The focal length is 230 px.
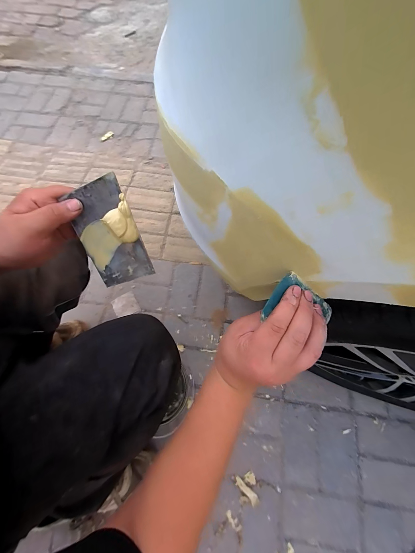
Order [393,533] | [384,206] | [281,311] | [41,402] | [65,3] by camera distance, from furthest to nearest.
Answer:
[65,3] → [393,533] → [41,402] → [281,311] → [384,206]

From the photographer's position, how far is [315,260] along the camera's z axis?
0.208 meters

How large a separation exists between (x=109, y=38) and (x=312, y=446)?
93.55 inches

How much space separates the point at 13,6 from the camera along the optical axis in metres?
1.539

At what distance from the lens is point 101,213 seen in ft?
0.934

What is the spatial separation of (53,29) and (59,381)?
228.6cm

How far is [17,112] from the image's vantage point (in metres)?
1.167

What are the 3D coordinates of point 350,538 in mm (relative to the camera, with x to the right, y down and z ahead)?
(346, 635, 547)

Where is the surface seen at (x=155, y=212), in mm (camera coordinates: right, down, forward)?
(-206, -258, 902)

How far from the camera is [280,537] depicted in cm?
53.7

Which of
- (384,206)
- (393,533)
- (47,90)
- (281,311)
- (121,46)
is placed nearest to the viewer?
(384,206)

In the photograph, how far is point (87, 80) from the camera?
1284mm

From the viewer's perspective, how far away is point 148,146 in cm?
107.7

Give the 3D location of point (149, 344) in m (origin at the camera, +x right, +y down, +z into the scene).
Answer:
(-0.093, 0.110, 0.363)

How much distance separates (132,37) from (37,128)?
937 mm

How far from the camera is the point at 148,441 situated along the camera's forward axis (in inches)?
14.76

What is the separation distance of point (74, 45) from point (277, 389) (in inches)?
87.19

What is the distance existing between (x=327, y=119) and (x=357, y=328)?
26.7 cm

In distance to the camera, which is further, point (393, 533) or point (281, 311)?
point (393, 533)

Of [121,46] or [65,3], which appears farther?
[65,3]

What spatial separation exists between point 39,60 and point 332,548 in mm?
2399

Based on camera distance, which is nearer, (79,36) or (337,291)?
(337,291)

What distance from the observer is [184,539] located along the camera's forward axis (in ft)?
0.777
